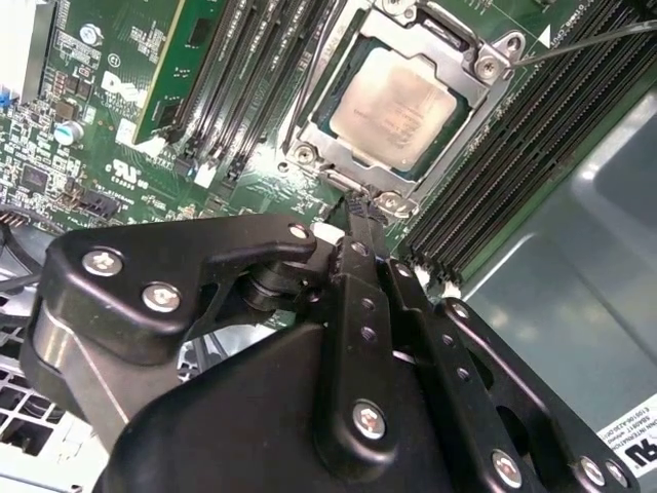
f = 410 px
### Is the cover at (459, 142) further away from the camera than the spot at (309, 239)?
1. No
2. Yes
2

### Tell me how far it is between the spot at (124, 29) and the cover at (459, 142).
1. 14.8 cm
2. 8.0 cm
1

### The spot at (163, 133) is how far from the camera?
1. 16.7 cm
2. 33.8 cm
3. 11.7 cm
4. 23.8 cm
1

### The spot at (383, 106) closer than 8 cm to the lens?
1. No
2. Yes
1

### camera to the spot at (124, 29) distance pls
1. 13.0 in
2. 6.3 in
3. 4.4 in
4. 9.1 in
2

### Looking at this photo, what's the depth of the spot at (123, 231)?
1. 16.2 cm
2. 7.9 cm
2

